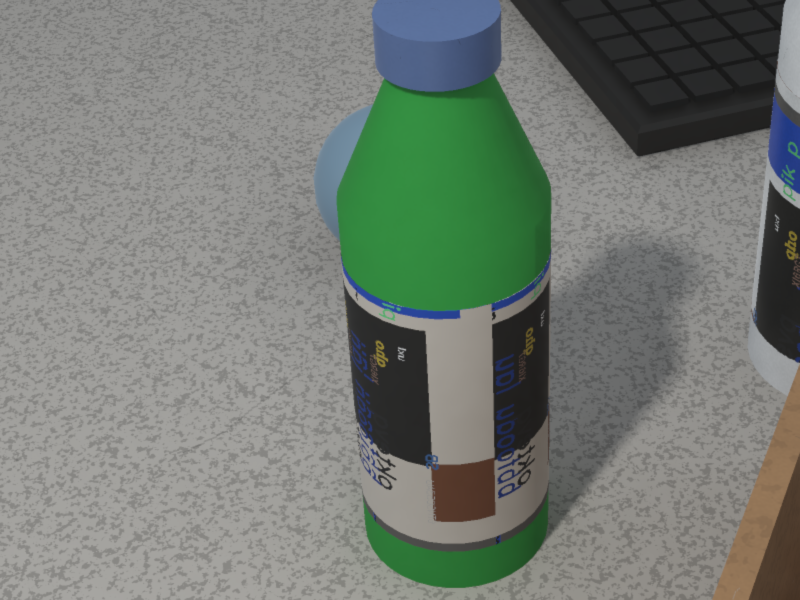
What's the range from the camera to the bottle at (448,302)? Roughly 39 cm
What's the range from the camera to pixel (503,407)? Roughly 42 cm
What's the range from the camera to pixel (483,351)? Roughly 40 cm
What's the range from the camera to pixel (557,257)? Roughly 58 cm
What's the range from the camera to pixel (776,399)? Roughly 51 cm
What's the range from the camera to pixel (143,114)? Roughly 67 cm
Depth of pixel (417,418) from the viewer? Roughly 42 cm
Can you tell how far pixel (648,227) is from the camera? Roughly 59 cm
